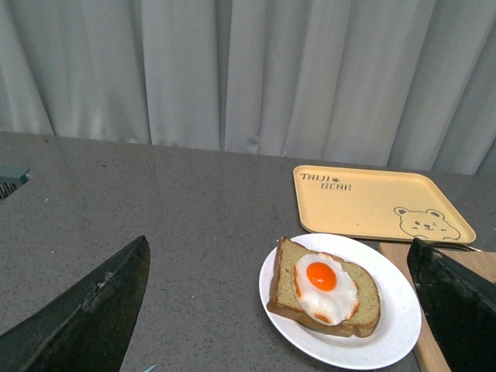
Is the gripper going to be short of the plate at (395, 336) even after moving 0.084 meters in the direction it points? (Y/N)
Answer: Y
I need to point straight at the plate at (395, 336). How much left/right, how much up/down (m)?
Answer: right by 0.161; down by 0.256
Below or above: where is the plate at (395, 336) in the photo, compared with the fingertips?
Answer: below
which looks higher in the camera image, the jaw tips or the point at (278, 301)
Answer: the jaw tips
